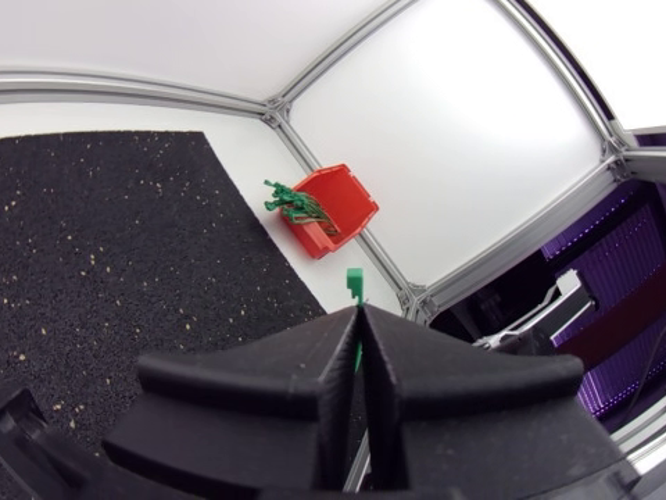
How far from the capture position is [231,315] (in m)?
0.386

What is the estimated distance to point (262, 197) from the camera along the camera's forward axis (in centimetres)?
62.2

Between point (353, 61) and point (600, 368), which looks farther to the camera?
point (600, 368)

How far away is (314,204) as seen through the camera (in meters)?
0.635

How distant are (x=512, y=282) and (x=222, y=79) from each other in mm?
1931

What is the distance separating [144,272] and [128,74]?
0.369m

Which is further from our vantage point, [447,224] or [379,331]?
[447,224]

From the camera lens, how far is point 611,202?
73.46 inches

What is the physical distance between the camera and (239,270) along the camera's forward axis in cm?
44.5

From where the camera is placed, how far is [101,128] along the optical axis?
0.357 meters

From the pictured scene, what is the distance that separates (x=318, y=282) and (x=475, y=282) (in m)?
0.448

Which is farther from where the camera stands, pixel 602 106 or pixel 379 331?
pixel 602 106

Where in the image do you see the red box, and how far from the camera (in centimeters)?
[333, 209], 77.3 centimeters

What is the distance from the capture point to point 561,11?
1.341ft

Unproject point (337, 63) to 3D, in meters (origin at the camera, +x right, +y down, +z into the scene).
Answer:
(0.005, -0.530, 0.785)

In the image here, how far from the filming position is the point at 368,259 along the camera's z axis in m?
0.870

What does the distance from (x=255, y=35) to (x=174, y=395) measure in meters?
0.714

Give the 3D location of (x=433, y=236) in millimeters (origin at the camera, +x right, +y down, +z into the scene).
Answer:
(276, -34, 833)
